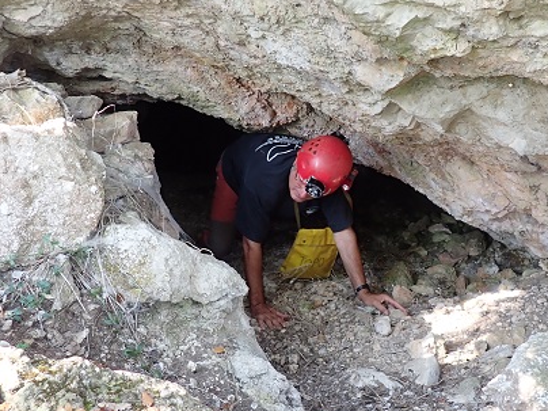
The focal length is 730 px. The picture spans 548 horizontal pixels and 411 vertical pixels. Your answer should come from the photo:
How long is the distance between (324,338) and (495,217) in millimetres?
1273

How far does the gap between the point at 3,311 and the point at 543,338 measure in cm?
228

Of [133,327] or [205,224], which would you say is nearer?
[133,327]

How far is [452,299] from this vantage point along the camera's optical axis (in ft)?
14.3

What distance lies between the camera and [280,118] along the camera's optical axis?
4.58 m

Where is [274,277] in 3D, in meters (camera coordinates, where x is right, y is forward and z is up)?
(0.01, 5.00, -0.49)

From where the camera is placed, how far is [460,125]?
12.2 ft

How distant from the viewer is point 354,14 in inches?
116

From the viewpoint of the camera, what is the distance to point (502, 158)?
3874 mm

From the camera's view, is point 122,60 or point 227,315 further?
point 122,60

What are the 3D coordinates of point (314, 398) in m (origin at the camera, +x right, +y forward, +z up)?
(0.19, 3.54, -0.92)

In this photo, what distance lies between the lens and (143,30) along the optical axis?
389cm

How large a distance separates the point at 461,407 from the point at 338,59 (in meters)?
1.72

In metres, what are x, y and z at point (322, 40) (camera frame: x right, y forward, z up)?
(0.23, 3.43, 0.78)

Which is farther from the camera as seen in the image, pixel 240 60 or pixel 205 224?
pixel 205 224

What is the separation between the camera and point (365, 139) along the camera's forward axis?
4.59m

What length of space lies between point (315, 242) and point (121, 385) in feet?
8.04

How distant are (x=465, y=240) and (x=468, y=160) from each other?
122cm

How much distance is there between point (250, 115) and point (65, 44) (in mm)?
1153

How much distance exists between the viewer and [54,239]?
3.20 meters

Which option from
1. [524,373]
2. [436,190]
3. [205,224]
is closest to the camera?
[524,373]

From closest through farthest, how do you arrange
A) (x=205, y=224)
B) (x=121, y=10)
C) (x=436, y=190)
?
(x=121, y=10), (x=436, y=190), (x=205, y=224)

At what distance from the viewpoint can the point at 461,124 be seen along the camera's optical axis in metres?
3.70
